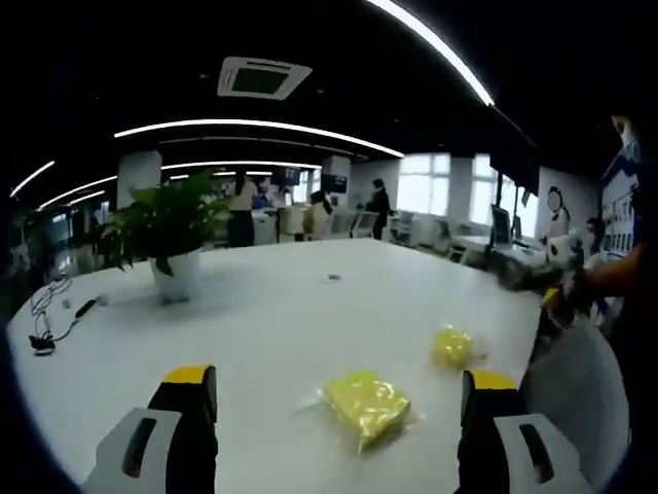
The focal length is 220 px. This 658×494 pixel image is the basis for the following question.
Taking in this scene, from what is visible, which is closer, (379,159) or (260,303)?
(260,303)

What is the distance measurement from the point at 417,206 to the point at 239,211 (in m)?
4.07

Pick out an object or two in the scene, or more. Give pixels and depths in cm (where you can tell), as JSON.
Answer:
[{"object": "white pot", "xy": [178, 278], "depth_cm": 42.6}, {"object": "big white oval table", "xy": [278, 319], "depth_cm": 44.0}, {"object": "clear plastic wrapper", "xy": [367, 407]}]

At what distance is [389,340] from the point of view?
0.40m

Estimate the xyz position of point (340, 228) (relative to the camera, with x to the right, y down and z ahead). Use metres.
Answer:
(0.010, -0.525, 3.019)

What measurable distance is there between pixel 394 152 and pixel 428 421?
5.60 meters

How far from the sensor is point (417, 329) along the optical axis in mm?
431

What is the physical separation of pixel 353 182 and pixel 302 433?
671.6cm

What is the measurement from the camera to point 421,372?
30.8cm

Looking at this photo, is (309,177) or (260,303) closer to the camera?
(260,303)

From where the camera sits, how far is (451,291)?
648mm

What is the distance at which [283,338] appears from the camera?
38.0cm

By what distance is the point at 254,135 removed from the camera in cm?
399.6

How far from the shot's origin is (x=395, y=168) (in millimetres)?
5285

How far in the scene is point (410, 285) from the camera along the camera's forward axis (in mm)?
679

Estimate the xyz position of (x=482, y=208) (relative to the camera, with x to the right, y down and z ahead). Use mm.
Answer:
(2957, -1207, 3703)

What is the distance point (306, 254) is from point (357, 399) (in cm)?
78.6

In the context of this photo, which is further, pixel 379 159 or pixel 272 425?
pixel 379 159
